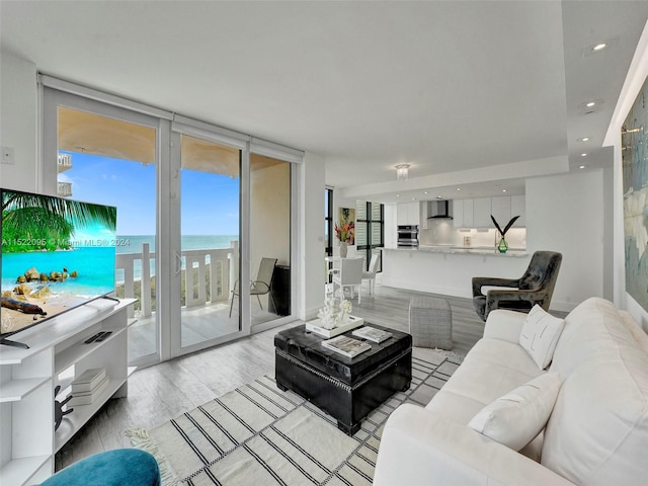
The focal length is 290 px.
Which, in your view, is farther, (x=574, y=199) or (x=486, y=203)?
(x=486, y=203)

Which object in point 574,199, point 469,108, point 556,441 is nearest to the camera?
point 556,441

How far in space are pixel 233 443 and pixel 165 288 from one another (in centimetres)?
174

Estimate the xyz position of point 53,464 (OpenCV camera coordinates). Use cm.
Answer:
(-139, 114, 147)

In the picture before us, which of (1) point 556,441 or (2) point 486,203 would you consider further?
(2) point 486,203

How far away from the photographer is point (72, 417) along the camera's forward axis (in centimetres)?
175

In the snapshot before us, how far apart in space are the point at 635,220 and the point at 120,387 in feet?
12.5

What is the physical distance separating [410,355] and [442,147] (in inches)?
117

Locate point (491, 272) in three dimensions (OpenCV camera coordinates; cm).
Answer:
(327, 58, 559)

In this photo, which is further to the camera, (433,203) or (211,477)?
(433,203)

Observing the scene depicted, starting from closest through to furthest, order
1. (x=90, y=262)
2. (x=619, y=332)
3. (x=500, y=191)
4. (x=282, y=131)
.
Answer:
(x=619, y=332), (x=90, y=262), (x=282, y=131), (x=500, y=191)

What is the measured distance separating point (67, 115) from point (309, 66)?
2078 millimetres

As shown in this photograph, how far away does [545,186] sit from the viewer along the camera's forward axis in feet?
16.0

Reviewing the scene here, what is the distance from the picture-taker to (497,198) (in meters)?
6.64

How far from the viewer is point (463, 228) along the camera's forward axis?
7453mm

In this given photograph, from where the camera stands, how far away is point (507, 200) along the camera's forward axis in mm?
6504

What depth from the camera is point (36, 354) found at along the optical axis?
1392mm

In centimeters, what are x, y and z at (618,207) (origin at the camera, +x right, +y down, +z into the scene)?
(268, -33, 261)

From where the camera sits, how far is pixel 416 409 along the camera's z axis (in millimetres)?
1161

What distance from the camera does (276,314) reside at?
4078 millimetres

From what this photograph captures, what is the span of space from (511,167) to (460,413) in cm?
477

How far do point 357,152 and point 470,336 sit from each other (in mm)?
2937

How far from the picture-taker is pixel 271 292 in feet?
13.3
